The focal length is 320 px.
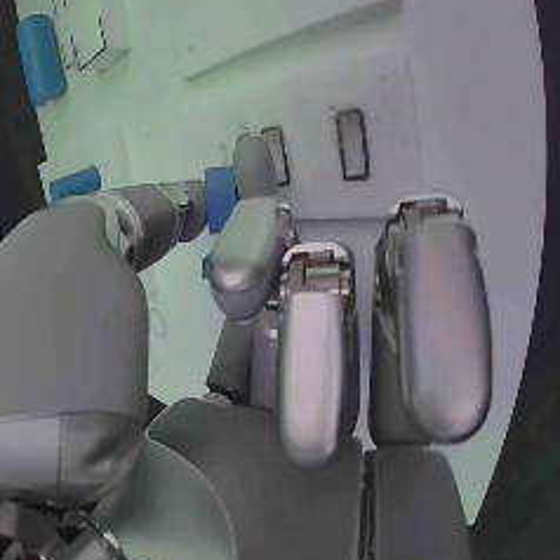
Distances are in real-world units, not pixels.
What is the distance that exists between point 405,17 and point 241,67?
0.079m

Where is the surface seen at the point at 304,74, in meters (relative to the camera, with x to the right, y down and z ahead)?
(0.013, -0.069, 0.125)

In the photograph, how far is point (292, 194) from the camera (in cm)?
14.9

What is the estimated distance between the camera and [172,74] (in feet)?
0.524

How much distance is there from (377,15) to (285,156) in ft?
0.208

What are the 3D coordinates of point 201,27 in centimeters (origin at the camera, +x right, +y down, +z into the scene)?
(-3.5, -9.9, 13.3)

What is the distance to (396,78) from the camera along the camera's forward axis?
0.111 metres

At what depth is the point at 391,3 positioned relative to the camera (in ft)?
0.340

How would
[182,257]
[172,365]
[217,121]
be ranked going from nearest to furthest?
1. [217,121]
2. [182,257]
3. [172,365]

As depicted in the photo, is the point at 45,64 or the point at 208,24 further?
the point at 45,64

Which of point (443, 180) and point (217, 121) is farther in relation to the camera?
point (217, 121)

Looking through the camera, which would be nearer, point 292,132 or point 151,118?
point 292,132

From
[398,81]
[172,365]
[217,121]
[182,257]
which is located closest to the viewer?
[398,81]

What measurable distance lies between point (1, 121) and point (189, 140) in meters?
0.393

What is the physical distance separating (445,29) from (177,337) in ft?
0.772

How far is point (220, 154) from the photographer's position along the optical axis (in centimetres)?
15.9

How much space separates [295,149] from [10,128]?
1.367ft

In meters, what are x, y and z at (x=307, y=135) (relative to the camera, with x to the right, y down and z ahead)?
(0.013, -0.049, 0.134)

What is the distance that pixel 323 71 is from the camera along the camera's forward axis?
4.80 inches

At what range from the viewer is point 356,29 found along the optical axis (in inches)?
4.49

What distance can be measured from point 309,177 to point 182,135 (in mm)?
80

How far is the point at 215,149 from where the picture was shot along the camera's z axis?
0.525 feet

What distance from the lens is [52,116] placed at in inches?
9.16
